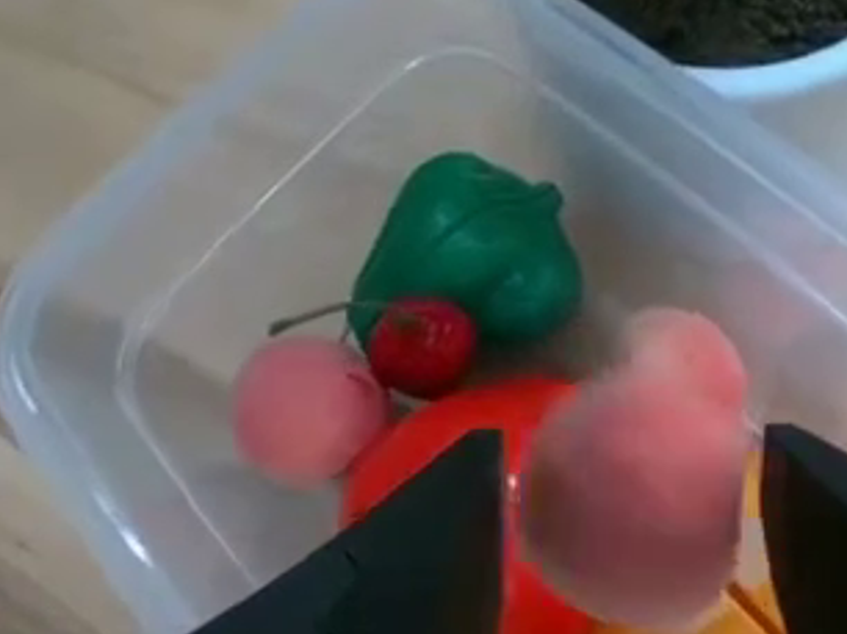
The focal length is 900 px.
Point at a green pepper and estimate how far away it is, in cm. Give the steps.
Pixel: (466, 256)
Opposite edges: (375, 249), (568, 249)
Span in the image = 568 - 375 = 193 px
Physical span ~ 4.4 cm
Distance from the camera = focal length * physical span / span in the image = 900 * 4.4 / 193 = 20.5 cm
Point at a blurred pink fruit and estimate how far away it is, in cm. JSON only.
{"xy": [632, 469], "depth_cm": 10.0}
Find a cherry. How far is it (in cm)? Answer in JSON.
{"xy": [419, 336], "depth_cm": 18.6}
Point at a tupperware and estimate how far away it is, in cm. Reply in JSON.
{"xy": [76, 366], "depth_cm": 16.6}
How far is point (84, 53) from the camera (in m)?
0.30
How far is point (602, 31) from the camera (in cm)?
16.9
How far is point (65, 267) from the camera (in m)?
0.16
